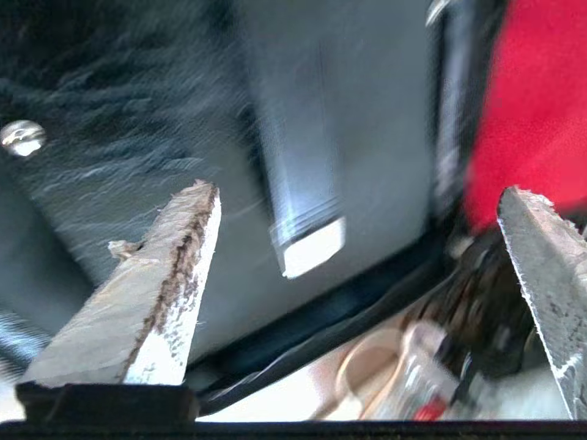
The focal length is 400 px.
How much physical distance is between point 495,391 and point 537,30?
54.1 centimetres

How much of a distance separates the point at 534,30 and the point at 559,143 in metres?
0.075

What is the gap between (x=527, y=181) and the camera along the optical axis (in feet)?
0.764

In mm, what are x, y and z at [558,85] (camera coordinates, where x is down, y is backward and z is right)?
(-71, -194, 139)

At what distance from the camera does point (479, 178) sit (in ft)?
0.761

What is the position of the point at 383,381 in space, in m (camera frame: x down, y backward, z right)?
(0.293, -0.700, 0.164)

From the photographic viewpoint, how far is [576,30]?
0.576ft

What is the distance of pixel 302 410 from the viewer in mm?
622

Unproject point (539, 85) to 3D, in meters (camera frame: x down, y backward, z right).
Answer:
(-0.070, -0.195, 0.129)

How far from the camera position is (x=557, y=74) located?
19.0 cm

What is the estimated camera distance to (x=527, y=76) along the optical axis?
192 mm

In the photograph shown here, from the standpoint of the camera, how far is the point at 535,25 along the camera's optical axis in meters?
0.175

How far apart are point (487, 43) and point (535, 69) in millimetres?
32

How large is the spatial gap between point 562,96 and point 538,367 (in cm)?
51.3

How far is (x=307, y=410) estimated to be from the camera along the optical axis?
62.7 centimetres

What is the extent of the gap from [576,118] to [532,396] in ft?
1.548

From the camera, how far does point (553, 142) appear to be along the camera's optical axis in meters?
0.218

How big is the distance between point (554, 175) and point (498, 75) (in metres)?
0.083
